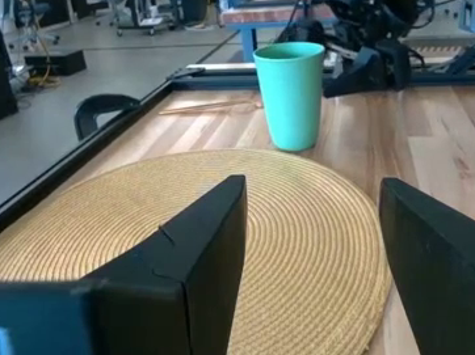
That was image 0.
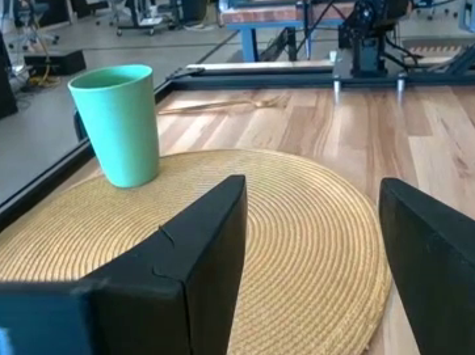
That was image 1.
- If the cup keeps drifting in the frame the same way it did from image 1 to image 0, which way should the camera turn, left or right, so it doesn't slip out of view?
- right
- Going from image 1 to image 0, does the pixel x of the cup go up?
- yes
